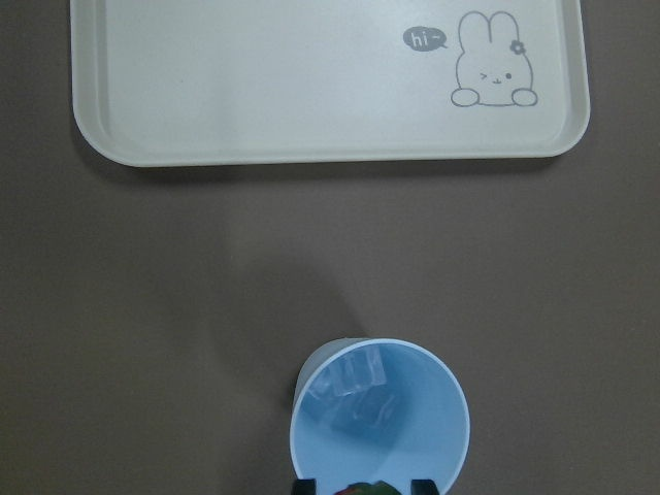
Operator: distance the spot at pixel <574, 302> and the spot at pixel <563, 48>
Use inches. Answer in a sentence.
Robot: The straight-line distance between the spot at pixel <574, 302> and the spot at pixel <563, 48> is 6.6 inches.
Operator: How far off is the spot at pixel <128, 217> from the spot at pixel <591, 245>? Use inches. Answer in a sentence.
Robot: Between the spot at pixel <591, 245> and the spot at pixel <128, 217>, the distance is 11.3 inches.
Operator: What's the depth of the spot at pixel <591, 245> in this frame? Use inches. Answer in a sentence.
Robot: The range from the camera to the spot at pixel <591, 245> is 12.3 inches.
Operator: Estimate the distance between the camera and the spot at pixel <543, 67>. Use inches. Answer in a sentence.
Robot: In camera coordinates, the spot at pixel <543, 67> has a depth of 12.3 inches.
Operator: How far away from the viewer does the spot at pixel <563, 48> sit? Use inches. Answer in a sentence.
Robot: The range from the camera to the spot at pixel <563, 48> is 12.4 inches.
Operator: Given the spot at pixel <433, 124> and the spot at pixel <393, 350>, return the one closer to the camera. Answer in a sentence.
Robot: In this photo, of the spot at pixel <433, 124> and the spot at pixel <393, 350>, the one closer to the camera is the spot at pixel <393, 350>.
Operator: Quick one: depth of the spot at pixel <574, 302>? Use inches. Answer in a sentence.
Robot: In this image, the depth of the spot at pixel <574, 302> is roughly 12.1 inches.
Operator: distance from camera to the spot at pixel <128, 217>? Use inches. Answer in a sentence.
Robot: The camera sees the spot at pixel <128, 217> at a depth of 10.4 inches.
